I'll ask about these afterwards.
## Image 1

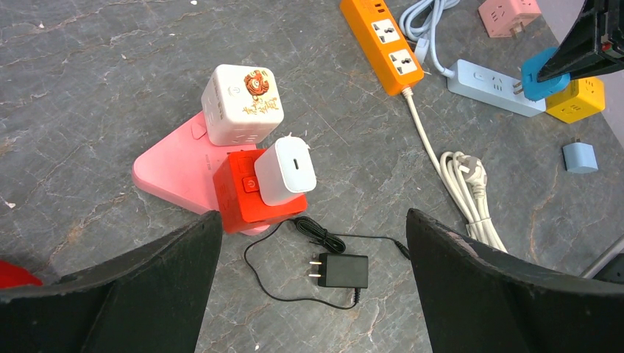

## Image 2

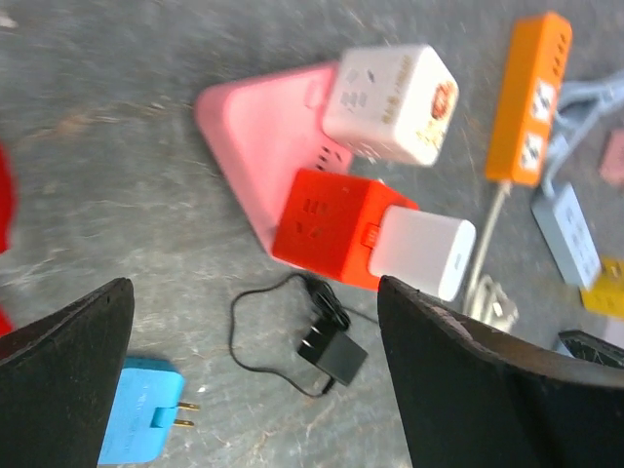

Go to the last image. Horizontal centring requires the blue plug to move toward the right.
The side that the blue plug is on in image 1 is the right.
